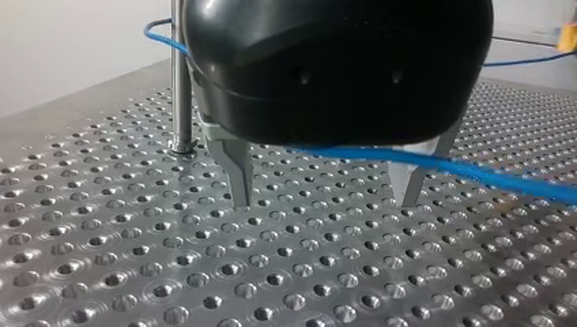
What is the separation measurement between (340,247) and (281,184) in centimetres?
6.7

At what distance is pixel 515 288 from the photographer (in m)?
0.189

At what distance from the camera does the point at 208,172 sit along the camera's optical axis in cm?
25.5

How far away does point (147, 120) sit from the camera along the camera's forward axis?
0.322 m

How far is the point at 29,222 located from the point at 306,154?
0.572 feet

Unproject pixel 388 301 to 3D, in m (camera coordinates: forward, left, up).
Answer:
(0.171, -0.039, -0.052)

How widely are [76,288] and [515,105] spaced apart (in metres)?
0.525

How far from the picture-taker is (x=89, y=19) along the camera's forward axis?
1229 millimetres

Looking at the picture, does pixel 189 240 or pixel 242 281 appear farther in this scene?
pixel 189 240

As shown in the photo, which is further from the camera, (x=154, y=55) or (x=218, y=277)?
(x=154, y=55)

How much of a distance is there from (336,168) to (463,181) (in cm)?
9.0

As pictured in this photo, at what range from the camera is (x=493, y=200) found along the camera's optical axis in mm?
267

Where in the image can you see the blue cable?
(437,164)

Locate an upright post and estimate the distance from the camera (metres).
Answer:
(181, 82), 0.258 metres

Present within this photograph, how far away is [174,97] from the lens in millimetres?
263

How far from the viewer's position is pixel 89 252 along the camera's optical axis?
0.576 feet

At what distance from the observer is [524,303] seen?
0.592 ft

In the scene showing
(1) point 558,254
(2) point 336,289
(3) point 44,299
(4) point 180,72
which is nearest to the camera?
(3) point 44,299

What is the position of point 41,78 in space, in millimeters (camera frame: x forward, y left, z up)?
(1352, 821, 320)
